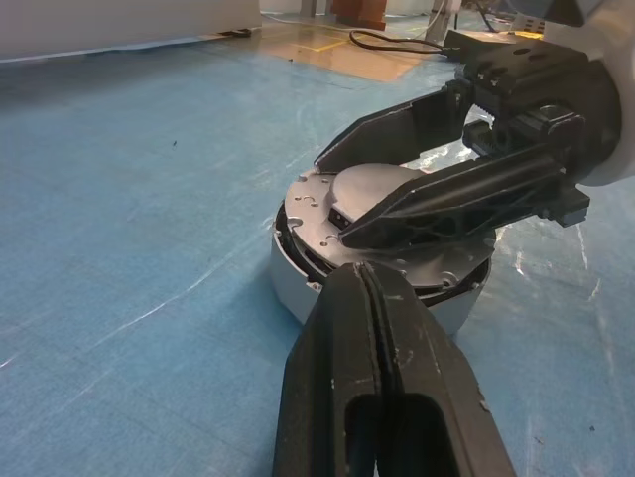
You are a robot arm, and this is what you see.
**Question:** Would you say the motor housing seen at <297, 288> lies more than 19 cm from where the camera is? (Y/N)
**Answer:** N.

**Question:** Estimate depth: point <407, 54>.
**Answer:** 71.2 cm.

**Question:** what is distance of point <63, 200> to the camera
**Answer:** 21.8 cm.

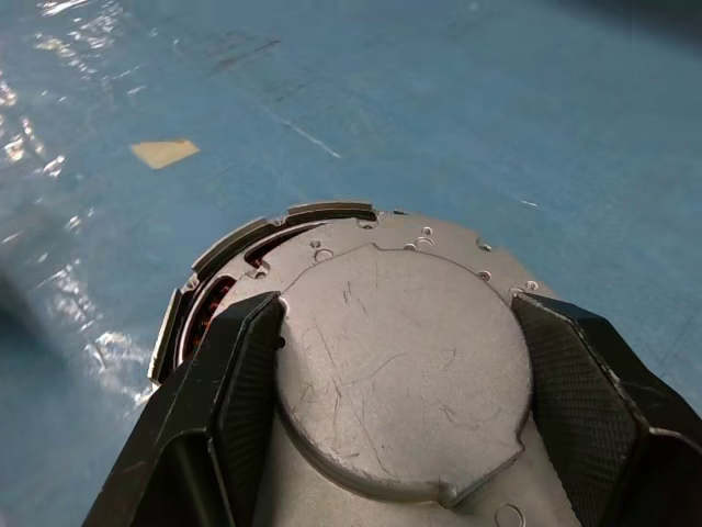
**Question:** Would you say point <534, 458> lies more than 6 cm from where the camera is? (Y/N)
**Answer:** Y.

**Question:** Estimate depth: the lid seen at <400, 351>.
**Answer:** 8.9 cm.

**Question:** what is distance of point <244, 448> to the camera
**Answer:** 7.2 cm.

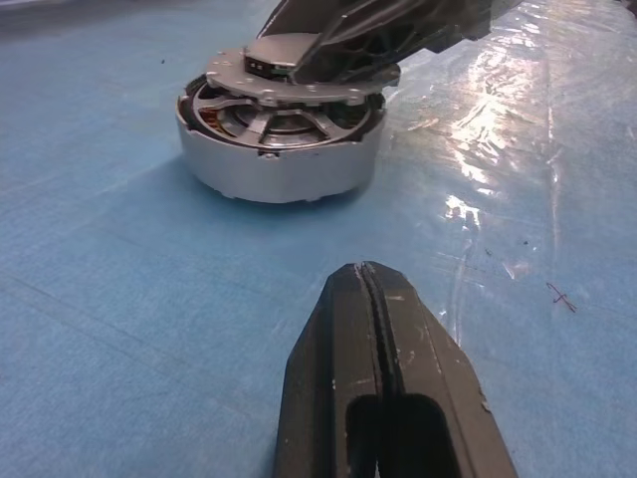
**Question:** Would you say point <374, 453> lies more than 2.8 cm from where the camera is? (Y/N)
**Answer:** Y.

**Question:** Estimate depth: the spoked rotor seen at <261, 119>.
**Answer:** 15.5 cm.

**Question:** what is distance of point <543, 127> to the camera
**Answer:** 25.5 cm.

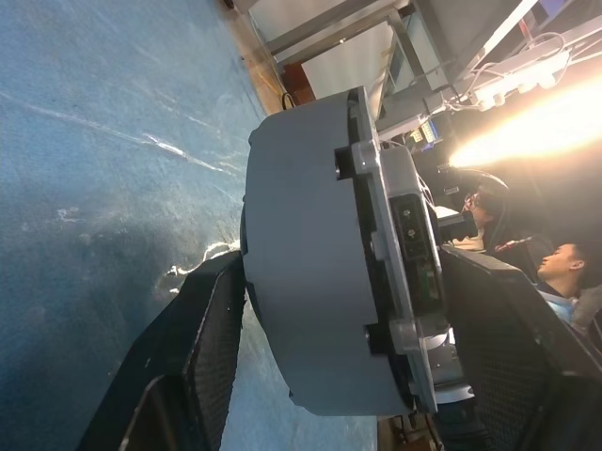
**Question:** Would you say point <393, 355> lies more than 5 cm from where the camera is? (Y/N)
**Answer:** Y.

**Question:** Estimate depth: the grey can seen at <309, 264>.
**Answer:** 8.5 cm.

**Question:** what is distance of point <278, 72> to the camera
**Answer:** 92.9 cm.

